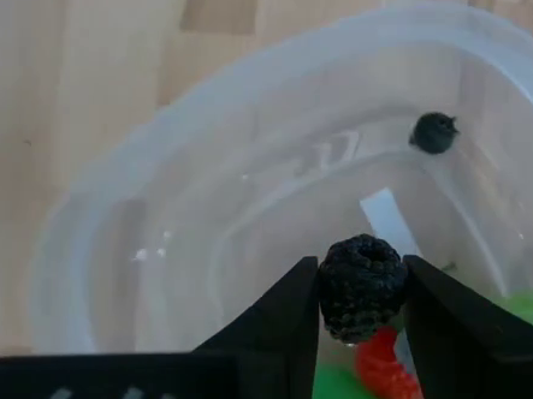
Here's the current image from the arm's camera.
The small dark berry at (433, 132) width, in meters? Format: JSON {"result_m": 0.015}
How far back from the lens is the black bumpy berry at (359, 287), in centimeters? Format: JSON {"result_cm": 8.9}
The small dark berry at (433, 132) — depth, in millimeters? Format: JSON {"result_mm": 141}
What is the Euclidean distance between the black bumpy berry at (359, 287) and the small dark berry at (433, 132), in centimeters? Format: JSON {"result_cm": 7.6}
